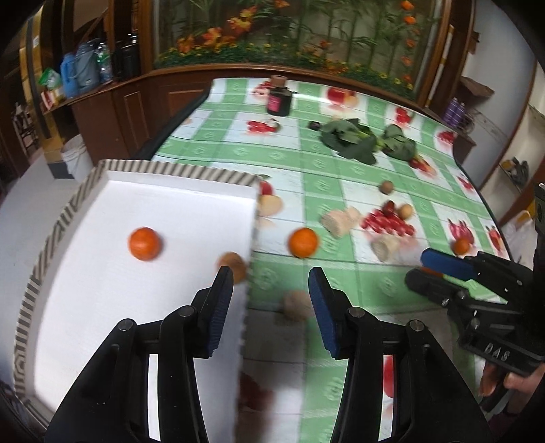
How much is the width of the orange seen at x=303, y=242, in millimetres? 32 millimetres
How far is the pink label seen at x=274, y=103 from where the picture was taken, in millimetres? 403 millimetres
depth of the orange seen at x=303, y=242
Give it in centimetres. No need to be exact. 20 centimetres
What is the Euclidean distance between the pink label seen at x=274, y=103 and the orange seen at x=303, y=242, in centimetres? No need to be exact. 34 centimetres
